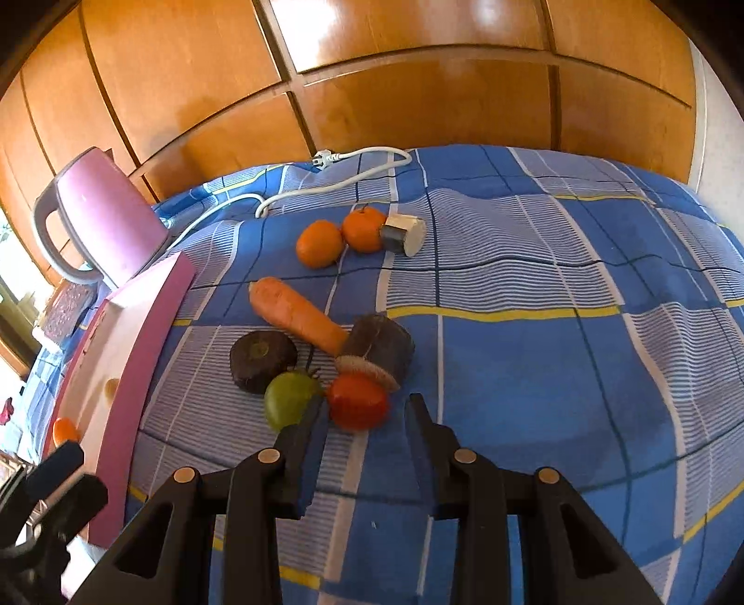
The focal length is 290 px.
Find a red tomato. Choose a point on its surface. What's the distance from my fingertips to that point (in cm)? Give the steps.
Where the fingertips would meet: at (368, 403), depth: about 12.9 cm
Red tomato: at (357, 402), depth: about 12.2 cm
Forward = object depth - fingertip depth = 12.2 - 12.9 = -0.7 cm
Right of the fingertips: about -0.5 cm
Down from the fingertips: about -0.3 cm
Distance = sqrt(forward^2 + right^2 + down^2) = sqrt((-0.7)^2 + (-0.5)^2 + (-0.3)^2) = 0.9 cm
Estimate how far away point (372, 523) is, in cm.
10.1
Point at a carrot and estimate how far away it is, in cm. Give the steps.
Pixel: (275, 301)
Opposite edges: (286, 330), (307, 300)
Size in the image = sqrt((307 - 286)^2 + (330 - 300)^2) = 37 px
Actual size: about 2.2 cm
Distance = focal length * actual size / size in the image = 290 * 2.2 / 37 = 17.2 cm
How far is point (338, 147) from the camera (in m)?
0.38
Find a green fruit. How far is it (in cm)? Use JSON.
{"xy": [288, 393], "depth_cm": 12.7}
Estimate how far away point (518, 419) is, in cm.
11.7
